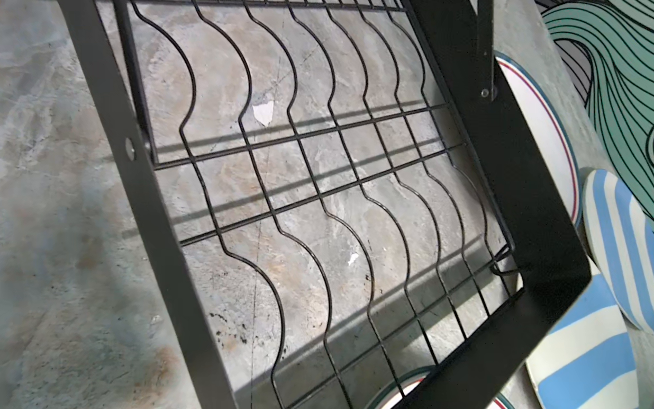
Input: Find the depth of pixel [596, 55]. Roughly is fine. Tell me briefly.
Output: The range from the camera to pixel [596, 55] is 25 inches.
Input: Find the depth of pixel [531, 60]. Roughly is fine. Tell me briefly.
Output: The range from the camera to pixel [531, 60] is 21 inches.
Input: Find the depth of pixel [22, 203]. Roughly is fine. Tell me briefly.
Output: The range from the camera to pixel [22, 203] is 6 inches.
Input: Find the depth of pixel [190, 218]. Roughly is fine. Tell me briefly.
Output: The range from the camera to pixel [190, 218] is 7 inches.
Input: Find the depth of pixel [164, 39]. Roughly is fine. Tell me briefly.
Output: The range from the camera to pixel [164, 39] is 8 inches.
